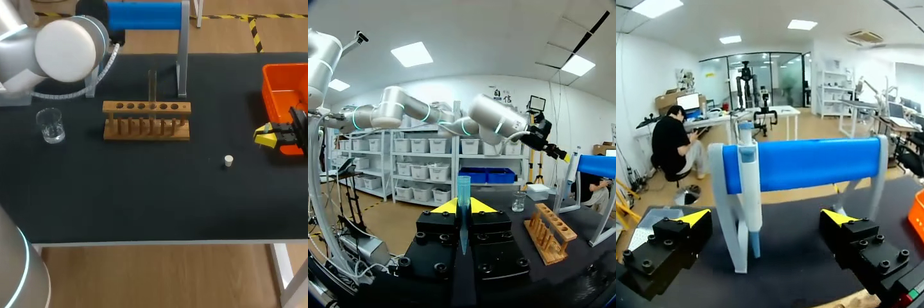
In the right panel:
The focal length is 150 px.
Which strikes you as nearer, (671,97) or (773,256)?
(773,256)

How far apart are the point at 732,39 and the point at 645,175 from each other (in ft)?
13.881

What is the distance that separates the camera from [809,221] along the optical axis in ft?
1.244

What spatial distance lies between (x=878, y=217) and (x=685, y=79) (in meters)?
4.905

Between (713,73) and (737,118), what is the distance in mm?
4492

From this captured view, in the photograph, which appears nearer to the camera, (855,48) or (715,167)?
(715,167)

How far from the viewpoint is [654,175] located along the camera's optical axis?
191.4cm

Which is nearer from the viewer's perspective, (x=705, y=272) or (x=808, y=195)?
(x=705, y=272)

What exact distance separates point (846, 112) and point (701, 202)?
15.288ft

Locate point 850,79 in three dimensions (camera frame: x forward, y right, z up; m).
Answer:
(3.807, 2.586, 2.383)

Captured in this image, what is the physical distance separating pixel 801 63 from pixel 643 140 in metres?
5.542

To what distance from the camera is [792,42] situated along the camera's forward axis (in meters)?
4.033

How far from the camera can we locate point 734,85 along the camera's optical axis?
16.640ft

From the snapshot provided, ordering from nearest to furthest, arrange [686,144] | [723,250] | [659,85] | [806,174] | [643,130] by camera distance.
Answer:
[806,174] < [723,250] < [686,144] < [643,130] < [659,85]

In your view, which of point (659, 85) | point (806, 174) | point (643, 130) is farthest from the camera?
point (659, 85)

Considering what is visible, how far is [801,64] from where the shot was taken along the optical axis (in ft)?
15.961

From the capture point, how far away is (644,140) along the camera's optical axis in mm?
1887

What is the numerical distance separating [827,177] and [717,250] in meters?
0.311

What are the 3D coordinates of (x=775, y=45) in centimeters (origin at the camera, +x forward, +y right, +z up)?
(439.1, 22.7, 399.6)

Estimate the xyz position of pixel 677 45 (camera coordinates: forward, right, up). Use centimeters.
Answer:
(266.7, -248.7, 303.9)

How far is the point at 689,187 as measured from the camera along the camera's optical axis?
5.349 ft

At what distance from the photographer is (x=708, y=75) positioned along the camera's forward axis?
4745 millimetres

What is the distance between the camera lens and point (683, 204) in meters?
1.404
